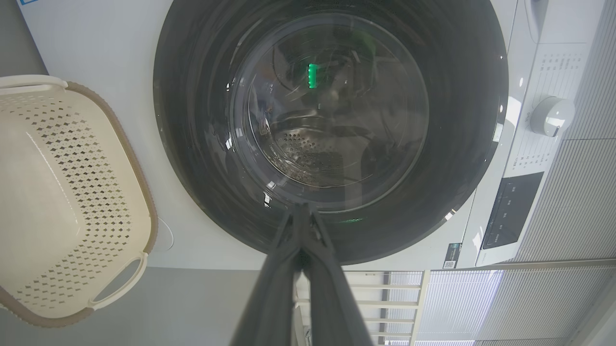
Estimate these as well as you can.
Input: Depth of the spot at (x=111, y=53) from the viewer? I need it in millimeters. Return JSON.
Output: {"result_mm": 337}
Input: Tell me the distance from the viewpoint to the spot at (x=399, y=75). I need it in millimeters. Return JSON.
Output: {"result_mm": 325}
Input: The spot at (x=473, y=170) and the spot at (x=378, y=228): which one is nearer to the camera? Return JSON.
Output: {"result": "spot at (x=473, y=170)"}
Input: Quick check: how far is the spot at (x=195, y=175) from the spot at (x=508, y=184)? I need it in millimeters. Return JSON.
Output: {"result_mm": 519}
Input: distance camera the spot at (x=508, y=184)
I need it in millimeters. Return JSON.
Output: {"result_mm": 383}
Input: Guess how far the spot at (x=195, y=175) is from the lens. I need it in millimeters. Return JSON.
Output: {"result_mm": 377}
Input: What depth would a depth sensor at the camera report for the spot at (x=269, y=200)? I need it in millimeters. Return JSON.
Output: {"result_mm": 417}
